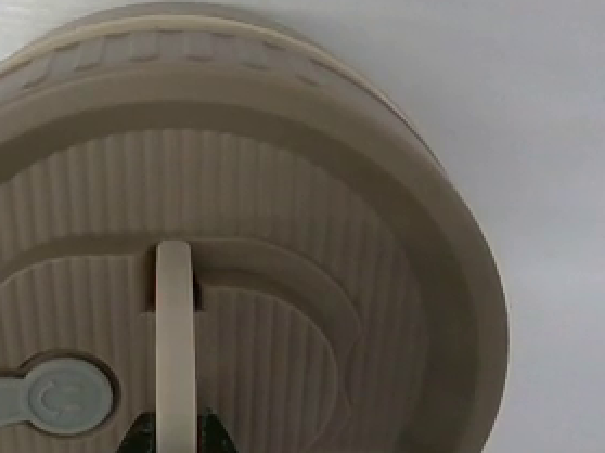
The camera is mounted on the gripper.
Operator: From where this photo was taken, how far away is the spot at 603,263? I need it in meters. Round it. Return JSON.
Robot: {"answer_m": 0.22}
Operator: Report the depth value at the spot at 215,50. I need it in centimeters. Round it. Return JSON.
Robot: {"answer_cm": 13}
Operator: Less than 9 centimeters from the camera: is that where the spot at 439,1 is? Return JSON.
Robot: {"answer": false}
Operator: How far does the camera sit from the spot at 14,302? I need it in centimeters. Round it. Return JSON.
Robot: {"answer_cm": 14}
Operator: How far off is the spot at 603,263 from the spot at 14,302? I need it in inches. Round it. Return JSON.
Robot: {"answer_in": 6}
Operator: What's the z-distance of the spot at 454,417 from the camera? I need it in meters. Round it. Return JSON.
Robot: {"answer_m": 0.15}
